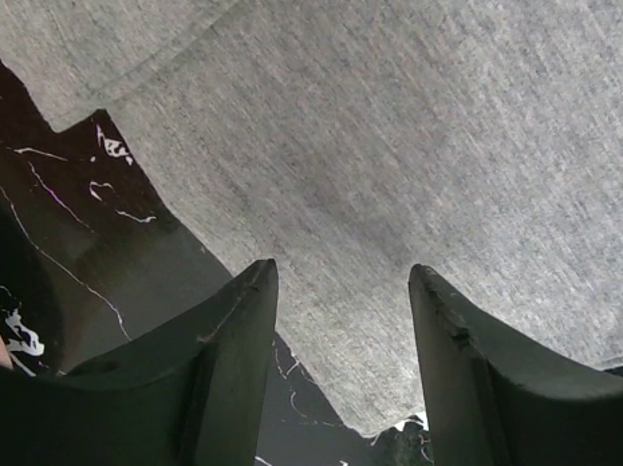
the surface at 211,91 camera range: 0.144 meters.
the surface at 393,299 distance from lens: 0.167 meters.
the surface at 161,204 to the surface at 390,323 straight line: 0.083 meters.
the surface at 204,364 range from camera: 0.082 meters.
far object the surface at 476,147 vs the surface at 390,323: The surface at 390,323.
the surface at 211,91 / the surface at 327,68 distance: 0.034 meters.
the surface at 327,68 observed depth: 0.133 meters.
